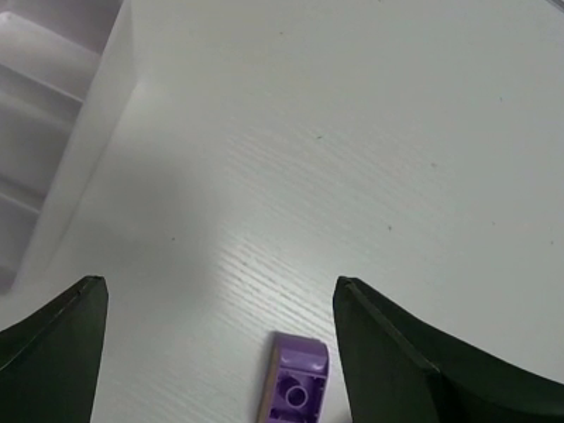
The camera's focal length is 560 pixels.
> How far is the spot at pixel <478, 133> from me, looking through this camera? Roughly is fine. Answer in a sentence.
The spot at pixel <478, 133> sits 15 inches from the camera.
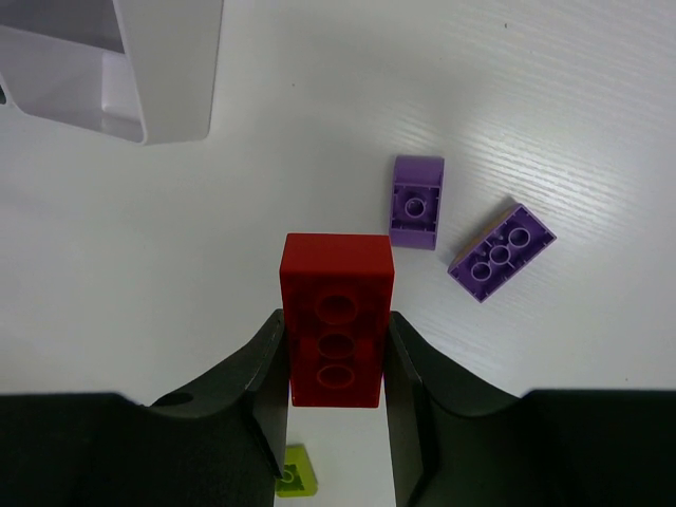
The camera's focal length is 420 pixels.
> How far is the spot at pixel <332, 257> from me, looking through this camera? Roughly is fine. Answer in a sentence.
The spot at pixel <332, 257> sits 5 inches from the camera.
